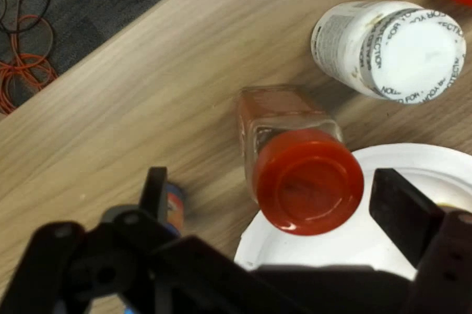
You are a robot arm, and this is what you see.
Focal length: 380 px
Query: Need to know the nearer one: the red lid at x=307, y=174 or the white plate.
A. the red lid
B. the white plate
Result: A
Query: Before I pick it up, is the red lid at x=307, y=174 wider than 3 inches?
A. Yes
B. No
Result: B
